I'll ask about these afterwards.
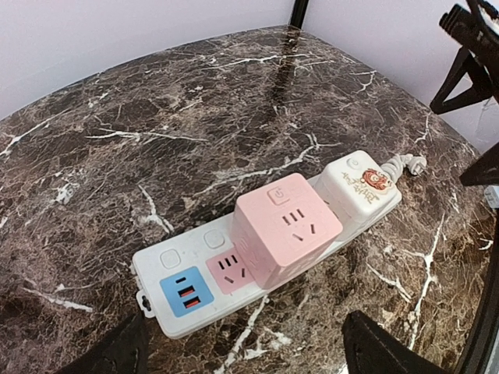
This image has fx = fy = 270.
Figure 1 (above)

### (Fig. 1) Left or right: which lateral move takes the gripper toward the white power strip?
left

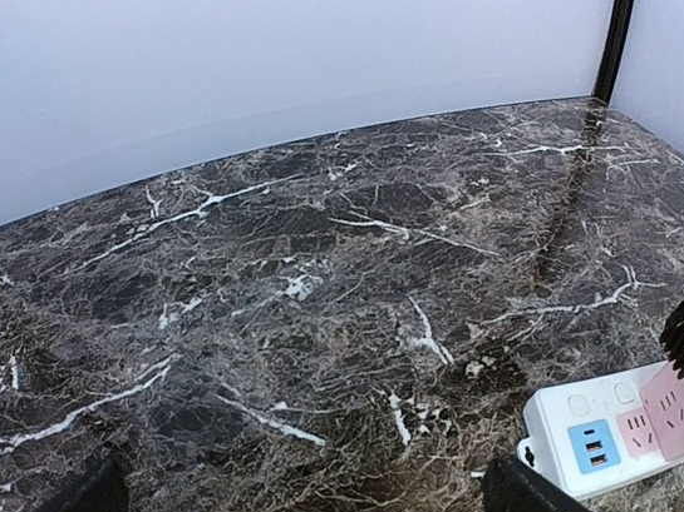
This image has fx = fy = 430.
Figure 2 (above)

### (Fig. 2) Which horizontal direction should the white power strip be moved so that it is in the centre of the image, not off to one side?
left

